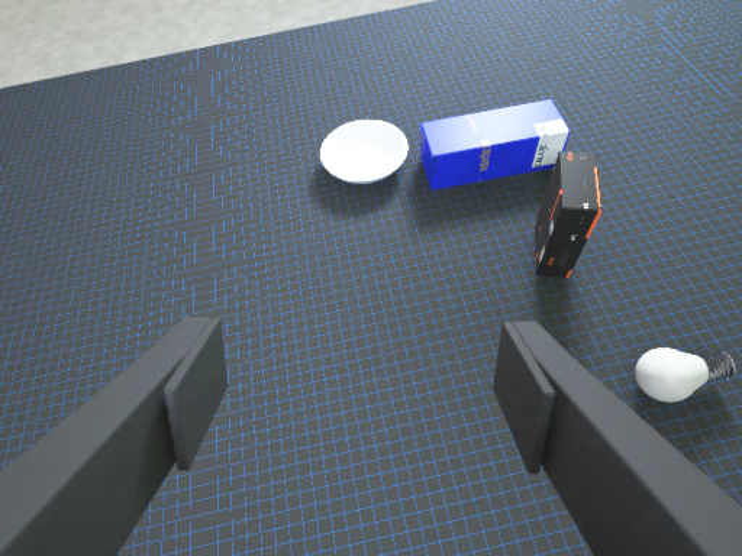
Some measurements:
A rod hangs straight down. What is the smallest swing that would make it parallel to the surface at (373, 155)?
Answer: 89 degrees.
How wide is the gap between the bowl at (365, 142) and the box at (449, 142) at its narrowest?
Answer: 1.2 cm.
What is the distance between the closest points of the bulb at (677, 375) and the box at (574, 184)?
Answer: 7.3 cm.
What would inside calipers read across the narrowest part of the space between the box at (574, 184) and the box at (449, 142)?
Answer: 5.5 cm.
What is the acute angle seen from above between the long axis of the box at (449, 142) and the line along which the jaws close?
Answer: 9 degrees.
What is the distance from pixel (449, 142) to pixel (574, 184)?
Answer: 11.7 cm.
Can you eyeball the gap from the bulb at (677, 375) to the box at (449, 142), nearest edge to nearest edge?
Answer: 17.9 cm.
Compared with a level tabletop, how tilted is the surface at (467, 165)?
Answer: 90 degrees.
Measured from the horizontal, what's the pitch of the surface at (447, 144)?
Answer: 0 degrees.
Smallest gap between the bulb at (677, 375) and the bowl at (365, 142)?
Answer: 22.9 cm.
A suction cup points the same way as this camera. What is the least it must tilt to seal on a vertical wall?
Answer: 57 degrees.
